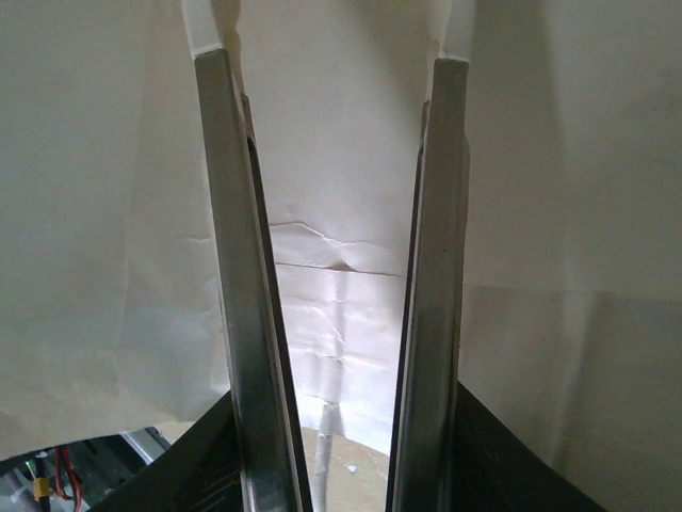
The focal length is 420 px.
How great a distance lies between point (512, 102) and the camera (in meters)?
0.14

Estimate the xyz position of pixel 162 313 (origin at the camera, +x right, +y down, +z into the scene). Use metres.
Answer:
(-0.103, 0.034, 0.241)

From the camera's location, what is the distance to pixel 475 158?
5.96 inches

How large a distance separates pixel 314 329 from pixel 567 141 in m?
0.13

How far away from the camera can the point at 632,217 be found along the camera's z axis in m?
0.14

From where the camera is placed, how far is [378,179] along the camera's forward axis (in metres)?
0.17

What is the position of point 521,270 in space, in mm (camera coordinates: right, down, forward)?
(67, 6, 154)

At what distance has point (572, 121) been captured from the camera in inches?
5.37

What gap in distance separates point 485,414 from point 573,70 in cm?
11.6

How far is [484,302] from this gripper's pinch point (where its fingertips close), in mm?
87

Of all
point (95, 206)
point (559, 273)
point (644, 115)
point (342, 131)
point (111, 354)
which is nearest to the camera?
point (644, 115)

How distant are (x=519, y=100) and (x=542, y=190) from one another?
0.03 m

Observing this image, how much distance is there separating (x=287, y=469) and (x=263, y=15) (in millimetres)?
170

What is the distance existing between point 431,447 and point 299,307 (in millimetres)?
130

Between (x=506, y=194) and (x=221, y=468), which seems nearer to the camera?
(x=221, y=468)

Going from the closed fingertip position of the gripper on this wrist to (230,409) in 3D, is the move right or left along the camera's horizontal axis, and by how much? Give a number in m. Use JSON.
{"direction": "left", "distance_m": 0.023}

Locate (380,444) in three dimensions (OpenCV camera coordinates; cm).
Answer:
(1.9, 9.1, 19.9)

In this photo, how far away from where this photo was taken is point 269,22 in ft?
0.56

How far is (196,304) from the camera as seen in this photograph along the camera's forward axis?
0.23 meters

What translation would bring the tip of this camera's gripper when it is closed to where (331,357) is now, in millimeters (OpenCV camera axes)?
(-6, 17, 103)

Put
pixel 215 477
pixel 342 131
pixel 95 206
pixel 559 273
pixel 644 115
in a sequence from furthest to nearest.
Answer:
pixel 95 206 → pixel 342 131 → pixel 559 273 → pixel 644 115 → pixel 215 477

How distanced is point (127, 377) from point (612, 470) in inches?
10.01

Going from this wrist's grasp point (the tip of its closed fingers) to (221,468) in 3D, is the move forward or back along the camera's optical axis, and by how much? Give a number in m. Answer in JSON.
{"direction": "back", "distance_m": 0.023}

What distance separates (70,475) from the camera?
0.30 metres

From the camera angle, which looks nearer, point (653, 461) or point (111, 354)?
point (653, 461)

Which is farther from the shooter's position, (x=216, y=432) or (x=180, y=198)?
(x=180, y=198)

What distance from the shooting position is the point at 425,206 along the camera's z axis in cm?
8.4
